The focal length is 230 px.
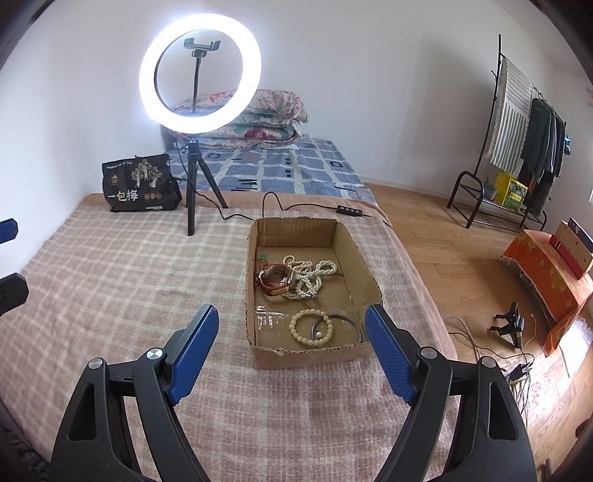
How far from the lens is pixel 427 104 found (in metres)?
1.295

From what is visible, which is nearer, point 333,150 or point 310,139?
point 333,150

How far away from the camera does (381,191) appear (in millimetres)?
1667

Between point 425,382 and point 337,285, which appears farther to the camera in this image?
point 337,285

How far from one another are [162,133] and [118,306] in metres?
1.106

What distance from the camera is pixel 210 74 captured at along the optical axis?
1.169 metres

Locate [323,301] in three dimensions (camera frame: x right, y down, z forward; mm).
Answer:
(50, 88, 350)

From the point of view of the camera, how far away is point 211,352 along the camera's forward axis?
265 millimetres

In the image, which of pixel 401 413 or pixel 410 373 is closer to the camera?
pixel 410 373

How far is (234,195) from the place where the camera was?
0.622 m

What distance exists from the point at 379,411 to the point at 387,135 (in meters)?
1.787

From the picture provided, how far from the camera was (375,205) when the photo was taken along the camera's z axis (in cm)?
70.7

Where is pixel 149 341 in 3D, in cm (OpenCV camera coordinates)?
(-20.2, 13.5, 25.8)

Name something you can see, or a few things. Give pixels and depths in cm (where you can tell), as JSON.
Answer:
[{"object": "tangled pearl necklace", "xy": [315, 274]}, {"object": "brown-strapped watch", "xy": [276, 282], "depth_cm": 36.8}, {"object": "open cardboard box", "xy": [311, 358], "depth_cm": 23.3}, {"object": "checked pink blanket", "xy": [130, 282], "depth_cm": 33.6}, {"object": "wooden floor", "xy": [463, 260], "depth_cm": 104.3}, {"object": "cream bead bracelet", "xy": [310, 328]}]

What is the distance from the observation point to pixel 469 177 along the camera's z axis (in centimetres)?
147.5

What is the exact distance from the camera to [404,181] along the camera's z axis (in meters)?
1.734

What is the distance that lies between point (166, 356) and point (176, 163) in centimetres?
103.9

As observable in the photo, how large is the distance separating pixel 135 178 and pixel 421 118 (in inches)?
74.39
